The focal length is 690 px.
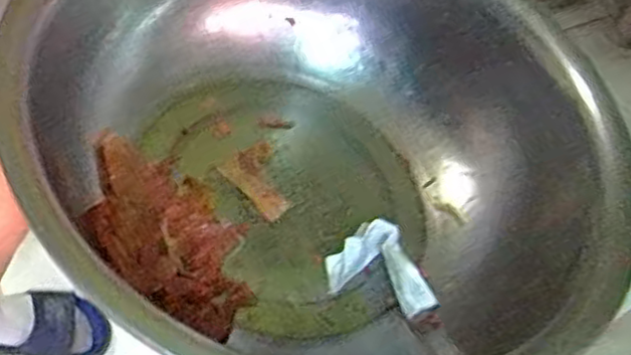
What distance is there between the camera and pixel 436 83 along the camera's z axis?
0.548 metres

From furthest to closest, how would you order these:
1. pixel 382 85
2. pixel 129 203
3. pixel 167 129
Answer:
pixel 382 85 → pixel 167 129 → pixel 129 203

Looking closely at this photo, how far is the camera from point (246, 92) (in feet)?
1.809

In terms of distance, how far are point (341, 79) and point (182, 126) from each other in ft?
0.456

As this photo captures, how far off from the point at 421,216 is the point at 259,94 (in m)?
0.159

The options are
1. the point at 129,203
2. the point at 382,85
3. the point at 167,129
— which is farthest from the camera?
the point at 382,85

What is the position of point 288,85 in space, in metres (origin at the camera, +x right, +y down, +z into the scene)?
(-0.023, -0.075, 0.568)

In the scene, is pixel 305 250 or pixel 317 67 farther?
pixel 317 67

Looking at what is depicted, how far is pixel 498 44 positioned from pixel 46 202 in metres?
0.346

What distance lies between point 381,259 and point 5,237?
38.9 centimetres

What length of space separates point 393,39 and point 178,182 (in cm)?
20.3

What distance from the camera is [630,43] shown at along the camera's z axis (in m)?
1.708

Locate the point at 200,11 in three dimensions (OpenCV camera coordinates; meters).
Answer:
(-0.088, -0.127, 0.518)

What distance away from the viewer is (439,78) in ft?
1.795

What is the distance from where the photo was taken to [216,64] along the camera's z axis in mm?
550

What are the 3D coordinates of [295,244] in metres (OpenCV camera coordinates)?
(-0.015, 0.047, 0.491)

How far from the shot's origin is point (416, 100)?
0.554 meters

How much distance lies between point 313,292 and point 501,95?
19.9 centimetres

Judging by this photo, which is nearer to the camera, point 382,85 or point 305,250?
point 305,250

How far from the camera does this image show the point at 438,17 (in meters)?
0.532

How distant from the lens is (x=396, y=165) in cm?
55.3

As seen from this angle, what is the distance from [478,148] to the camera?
0.527m
